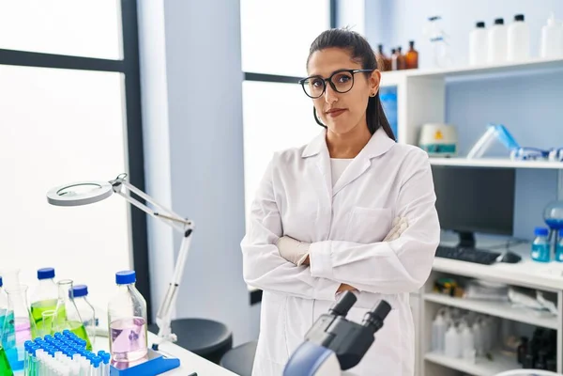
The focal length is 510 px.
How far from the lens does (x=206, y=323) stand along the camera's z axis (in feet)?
7.28

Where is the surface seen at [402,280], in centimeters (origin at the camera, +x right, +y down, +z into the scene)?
(32, 24, 134)

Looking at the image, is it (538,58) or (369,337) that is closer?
(369,337)

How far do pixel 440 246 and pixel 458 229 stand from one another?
0.16m

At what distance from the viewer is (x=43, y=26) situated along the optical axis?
2.08m

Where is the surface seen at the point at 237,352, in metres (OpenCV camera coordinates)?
(-0.18, 0.67, 2.10)

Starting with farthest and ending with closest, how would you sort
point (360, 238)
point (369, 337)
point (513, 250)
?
point (513, 250), point (360, 238), point (369, 337)

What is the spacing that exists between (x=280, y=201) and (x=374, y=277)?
0.38 meters

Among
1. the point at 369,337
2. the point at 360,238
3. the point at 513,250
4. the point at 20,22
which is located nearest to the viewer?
the point at 369,337

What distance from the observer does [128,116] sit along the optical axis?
233 cm

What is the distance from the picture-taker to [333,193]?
4.87 feet

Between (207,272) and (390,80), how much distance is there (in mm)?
1407

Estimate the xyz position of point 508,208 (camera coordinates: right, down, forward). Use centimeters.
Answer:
(110, 10, 249)

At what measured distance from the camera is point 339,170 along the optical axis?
1528mm

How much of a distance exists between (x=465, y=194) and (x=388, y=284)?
4.81 ft

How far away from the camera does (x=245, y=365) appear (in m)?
2.00

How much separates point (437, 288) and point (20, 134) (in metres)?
2.02

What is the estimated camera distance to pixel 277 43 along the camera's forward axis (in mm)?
3141

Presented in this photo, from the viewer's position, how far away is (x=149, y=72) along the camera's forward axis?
2312 millimetres

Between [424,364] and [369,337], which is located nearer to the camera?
[369,337]

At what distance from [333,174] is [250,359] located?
3.05 ft

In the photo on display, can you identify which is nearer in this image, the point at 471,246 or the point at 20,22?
the point at 20,22

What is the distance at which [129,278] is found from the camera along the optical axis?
128cm
